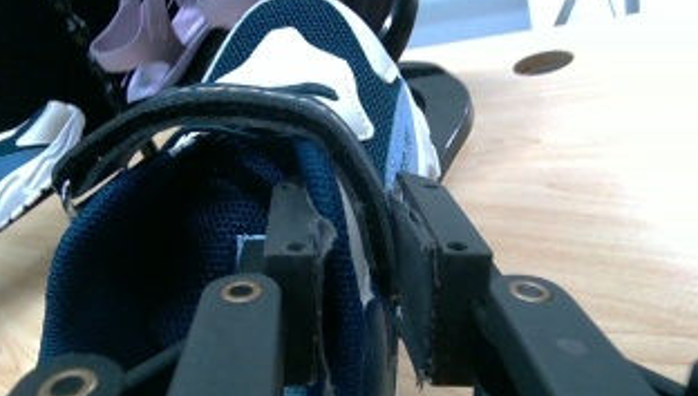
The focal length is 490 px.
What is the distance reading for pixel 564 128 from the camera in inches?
13.64

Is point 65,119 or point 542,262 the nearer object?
point 542,262

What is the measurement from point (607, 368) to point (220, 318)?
0.155ft

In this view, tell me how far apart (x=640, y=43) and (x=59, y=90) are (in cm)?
122.1

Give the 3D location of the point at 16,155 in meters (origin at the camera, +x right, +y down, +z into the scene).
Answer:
(-0.267, -0.034, 0.369)

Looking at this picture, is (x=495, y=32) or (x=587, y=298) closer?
(x=587, y=298)

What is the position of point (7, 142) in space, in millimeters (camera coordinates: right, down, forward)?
(-277, -45, 372)

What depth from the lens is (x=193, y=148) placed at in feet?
0.423

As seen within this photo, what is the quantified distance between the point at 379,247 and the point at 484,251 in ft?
0.082

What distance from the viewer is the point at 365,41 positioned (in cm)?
16.7

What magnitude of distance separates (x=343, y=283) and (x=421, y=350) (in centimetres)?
2.0

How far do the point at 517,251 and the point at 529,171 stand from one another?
0.075 metres

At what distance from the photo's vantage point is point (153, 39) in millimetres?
349

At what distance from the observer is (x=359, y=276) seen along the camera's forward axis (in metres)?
0.095

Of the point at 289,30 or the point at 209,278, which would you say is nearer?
the point at 209,278

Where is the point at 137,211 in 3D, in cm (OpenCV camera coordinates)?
(-5.2, 0.3, 11.7)

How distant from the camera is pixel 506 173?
0.328 metres

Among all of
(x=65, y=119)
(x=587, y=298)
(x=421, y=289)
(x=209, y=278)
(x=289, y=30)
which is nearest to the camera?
(x=421, y=289)

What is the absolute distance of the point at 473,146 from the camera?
14.50 inches

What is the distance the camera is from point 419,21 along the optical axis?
182.0 cm

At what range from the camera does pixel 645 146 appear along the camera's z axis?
304 mm

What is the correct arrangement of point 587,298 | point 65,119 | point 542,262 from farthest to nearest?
point 65,119 > point 542,262 > point 587,298

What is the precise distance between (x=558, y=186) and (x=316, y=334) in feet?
0.845
